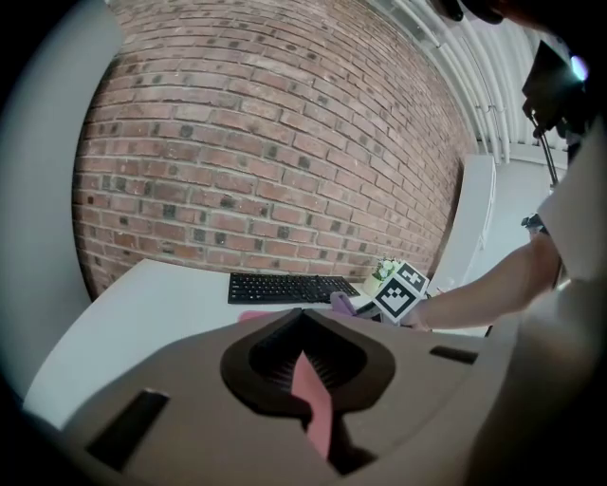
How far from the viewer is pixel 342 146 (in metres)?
0.442

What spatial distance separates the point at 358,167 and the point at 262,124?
0.364 metres

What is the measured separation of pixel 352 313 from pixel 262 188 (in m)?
0.420

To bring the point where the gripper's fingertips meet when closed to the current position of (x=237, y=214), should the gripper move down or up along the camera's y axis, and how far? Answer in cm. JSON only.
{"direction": "up", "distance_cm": 13.0}

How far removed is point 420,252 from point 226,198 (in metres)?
1.203

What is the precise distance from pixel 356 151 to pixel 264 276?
554mm

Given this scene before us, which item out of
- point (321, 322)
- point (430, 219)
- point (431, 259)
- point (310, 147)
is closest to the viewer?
point (321, 322)

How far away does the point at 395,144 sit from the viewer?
51.2 cm

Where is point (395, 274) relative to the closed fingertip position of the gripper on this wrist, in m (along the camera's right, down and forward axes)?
(0.145, 0.003, 0.099)

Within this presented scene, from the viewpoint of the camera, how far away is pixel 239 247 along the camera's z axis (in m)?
0.435

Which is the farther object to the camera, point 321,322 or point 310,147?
point 310,147

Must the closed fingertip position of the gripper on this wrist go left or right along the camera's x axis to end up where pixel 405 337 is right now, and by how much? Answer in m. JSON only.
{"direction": "right", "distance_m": 0.046}

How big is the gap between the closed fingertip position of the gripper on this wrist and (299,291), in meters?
0.332

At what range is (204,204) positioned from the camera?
360 mm

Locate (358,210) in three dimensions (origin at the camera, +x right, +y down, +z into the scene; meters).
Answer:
(0.230, -0.123, 0.549)

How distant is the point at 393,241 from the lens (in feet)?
2.272

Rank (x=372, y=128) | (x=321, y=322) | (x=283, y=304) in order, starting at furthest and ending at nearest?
(x=372, y=128)
(x=283, y=304)
(x=321, y=322)

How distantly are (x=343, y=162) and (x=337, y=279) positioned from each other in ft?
1.472

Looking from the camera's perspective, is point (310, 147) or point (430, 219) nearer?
point (310, 147)

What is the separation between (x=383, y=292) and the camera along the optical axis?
0.218 metres

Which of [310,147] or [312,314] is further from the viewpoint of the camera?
[310,147]

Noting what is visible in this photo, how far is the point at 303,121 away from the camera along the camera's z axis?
0.373 metres

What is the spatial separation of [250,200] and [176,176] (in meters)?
0.233

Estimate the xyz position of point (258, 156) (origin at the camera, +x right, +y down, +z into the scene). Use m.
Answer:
(-0.128, -0.245, 0.370)

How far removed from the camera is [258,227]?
0.437m

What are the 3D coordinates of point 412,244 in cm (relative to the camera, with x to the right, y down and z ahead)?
(69.8, 2.5, 77.7)

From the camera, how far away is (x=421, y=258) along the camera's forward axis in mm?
896
